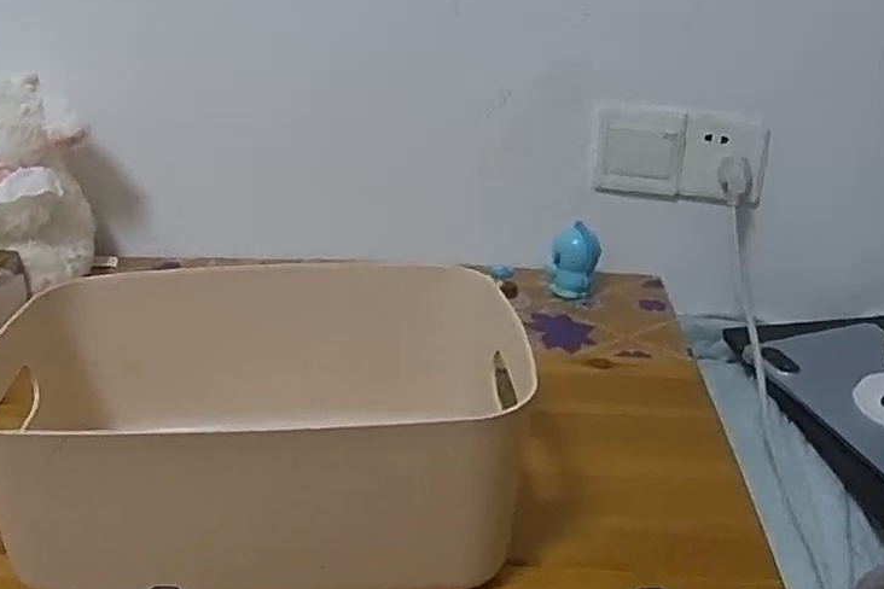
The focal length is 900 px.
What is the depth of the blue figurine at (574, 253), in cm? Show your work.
True size: about 7.4 cm
Opposite edges: (563, 298), (582, 222)
Size in the image = sqrt((582 - 563)^2 + (298 - 222)^2) = 78 px
Depth = focal length * true size / size in the image = 900 * 7.4 / 78 = 85.4 cm
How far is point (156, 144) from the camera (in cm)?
86.3
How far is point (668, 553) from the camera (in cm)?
50.6
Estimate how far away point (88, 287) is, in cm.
55.2
